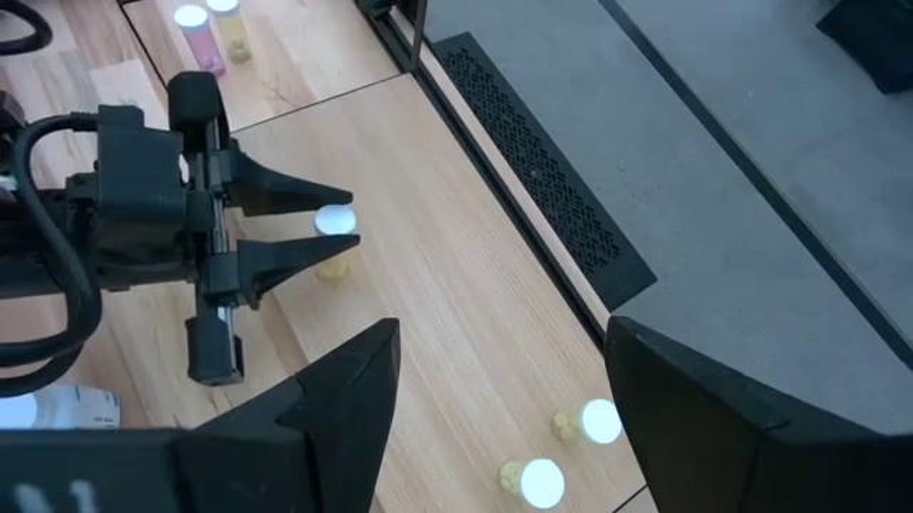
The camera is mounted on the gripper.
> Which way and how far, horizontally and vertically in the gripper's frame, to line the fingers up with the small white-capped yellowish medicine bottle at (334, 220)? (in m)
0.095 meters left, 0.027 meters down
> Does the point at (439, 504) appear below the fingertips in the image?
yes
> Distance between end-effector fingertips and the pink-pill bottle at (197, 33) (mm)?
roughly 446 millimeters
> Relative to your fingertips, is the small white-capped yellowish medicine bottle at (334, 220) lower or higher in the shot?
higher
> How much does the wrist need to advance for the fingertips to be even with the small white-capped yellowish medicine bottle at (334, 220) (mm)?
roughly 197 millimeters
